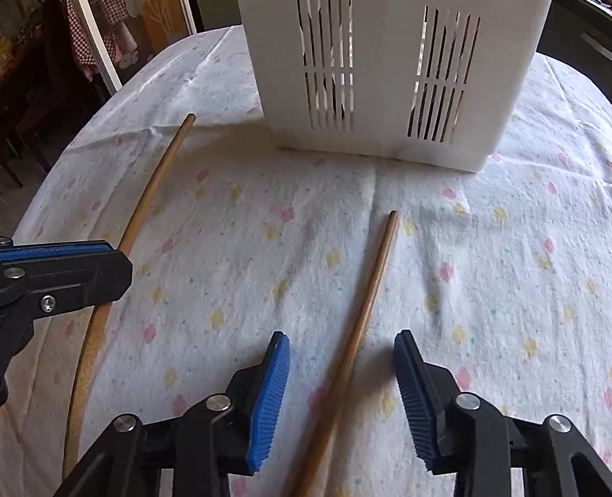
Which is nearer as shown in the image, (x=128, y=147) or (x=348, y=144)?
(x=348, y=144)

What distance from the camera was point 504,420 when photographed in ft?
0.195

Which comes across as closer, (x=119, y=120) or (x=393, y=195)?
(x=393, y=195)

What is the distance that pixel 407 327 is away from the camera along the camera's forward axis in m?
0.124

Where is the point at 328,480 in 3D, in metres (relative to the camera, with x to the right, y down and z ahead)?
(0.006, 0.085, 0.096)

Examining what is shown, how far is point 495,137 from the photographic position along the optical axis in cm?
13.9

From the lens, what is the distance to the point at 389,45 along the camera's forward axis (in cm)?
11.5

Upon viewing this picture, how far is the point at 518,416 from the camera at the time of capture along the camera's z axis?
0.315 feet

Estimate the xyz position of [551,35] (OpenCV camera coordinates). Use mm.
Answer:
(611, -579, 504)

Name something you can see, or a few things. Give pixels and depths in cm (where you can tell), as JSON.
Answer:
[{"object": "flowered white cloth", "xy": [547, 277], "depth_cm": 12.6}, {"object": "white slotted utensil holder", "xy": [392, 32], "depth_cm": 10.8}, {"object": "glass cabinet door", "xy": [96, 11]}]

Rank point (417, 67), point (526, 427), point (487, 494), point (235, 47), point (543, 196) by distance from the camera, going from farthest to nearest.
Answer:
point (235, 47)
point (543, 196)
point (417, 67)
point (526, 427)
point (487, 494)

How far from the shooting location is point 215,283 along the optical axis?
0.145m

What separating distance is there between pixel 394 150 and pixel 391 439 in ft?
0.476

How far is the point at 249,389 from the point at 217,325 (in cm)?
5.5

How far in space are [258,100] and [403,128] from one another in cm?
12.3

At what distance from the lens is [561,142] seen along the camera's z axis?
17.7cm

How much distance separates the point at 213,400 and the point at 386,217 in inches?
4.53

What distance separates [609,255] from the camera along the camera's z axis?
0.411ft
